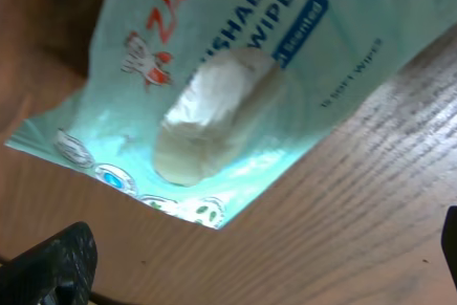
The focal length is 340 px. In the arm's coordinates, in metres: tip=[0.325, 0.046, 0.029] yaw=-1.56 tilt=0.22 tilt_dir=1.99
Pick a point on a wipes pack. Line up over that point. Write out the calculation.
Wipes pack: at (259, 26)
Spot straight below the gripper: (271, 198)
Offset right in the image ≈ -0.001 m
Offset up in the image ≈ 0.059 m
Image right, in the arm's axes = (cos(yaw), sin(yaw)) = (cos(-1.56), sin(-1.56)) = (0.011, -1.000)
Image up, in the arm's axes = (-sin(yaw), cos(yaw)) = (1.000, 0.011)
Move = offset right * image right + offset up * image up = -0.001 * (0.011, -1.000) + 0.059 * (1.000, 0.011) = (0.059, 0.002) m
Goal = tip + move = (0.325, 0.046) + (0.059, 0.002) = (0.384, 0.048) m
Distance to move = sqrt(0.059^2 + 0.002^2) = 0.059 m
Lined up before the move (within 0.02 m)? 0.059 >= 0.02, so no
